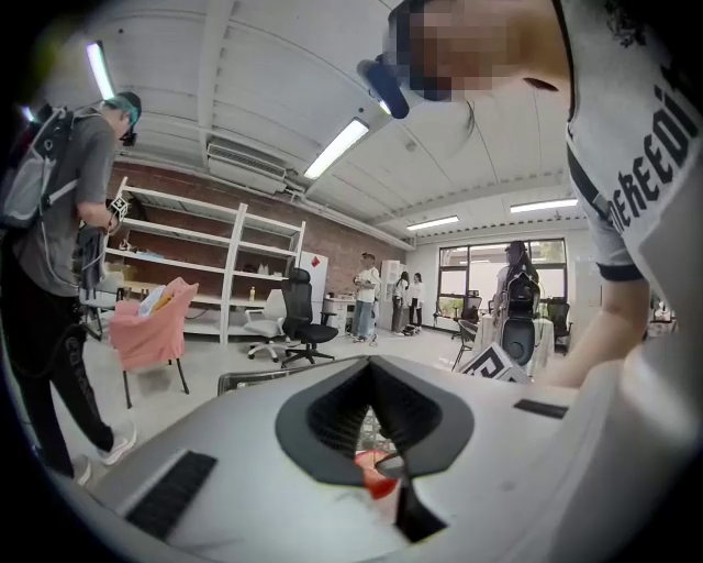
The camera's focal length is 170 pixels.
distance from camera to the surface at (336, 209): 3.69 m
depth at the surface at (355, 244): 3.84 m
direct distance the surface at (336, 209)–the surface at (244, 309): 2.83 m
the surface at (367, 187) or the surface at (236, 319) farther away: the surface at (367, 187)
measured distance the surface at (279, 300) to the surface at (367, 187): 2.37 m
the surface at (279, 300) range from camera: 1.99 m
